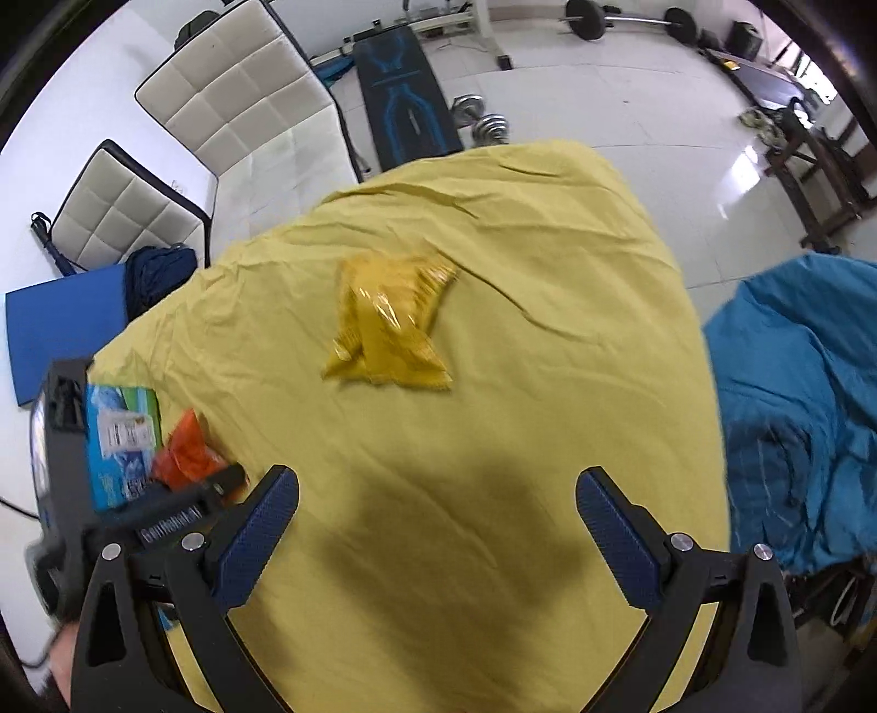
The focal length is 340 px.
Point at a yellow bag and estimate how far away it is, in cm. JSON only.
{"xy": [389, 323], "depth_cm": 18.7}
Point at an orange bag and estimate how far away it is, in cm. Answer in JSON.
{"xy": [189, 455], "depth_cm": 22.5}
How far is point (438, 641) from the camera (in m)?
0.196
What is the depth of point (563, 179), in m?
0.209
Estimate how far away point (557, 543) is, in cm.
18.6
